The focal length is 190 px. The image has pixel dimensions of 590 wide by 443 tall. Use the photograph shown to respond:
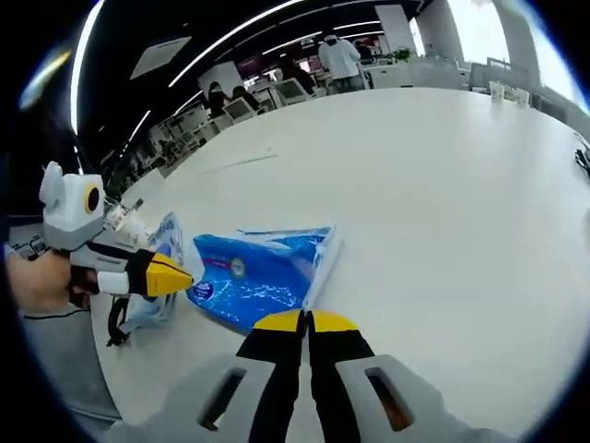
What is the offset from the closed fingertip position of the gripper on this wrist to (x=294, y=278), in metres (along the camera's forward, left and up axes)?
(0.014, 0.018, 0.015)

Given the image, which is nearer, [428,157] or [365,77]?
[428,157]

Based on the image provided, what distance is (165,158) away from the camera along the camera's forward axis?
4334 mm

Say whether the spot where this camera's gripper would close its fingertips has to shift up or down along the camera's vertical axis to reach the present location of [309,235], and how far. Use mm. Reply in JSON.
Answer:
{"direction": "up", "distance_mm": 46}

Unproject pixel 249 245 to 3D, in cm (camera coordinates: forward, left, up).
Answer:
(16.0, 4.5, -1.8)

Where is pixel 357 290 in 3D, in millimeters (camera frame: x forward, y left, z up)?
(138, -41, -49)

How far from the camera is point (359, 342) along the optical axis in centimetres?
7.3

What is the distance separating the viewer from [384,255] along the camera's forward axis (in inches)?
5.89

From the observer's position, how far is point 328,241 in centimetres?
16.0

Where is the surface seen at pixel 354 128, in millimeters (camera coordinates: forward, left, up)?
(354, -105, 196)

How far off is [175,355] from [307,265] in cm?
17.4

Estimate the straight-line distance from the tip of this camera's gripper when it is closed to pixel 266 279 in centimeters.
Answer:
4.9

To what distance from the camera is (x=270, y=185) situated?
294 mm

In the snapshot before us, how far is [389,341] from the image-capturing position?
10.3 cm

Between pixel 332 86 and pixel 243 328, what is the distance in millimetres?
2797

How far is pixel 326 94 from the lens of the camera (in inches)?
88.64

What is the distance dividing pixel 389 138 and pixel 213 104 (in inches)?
142.95

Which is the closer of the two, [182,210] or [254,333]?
[254,333]

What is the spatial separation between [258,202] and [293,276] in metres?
0.157

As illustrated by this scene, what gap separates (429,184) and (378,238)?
0.322ft

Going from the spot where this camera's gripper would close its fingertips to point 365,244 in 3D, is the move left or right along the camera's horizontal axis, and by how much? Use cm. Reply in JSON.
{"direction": "right", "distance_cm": 4.3}

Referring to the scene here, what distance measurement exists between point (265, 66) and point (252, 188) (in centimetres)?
349.3

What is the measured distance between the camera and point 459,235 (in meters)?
0.131

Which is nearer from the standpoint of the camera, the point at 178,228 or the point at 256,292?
the point at 256,292

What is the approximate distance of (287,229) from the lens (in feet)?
0.691

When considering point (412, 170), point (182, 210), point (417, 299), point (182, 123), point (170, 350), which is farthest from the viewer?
point (182, 123)

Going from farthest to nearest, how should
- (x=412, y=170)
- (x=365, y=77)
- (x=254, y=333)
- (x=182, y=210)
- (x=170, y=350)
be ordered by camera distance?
(x=365, y=77) → (x=182, y=210) → (x=412, y=170) → (x=170, y=350) → (x=254, y=333)
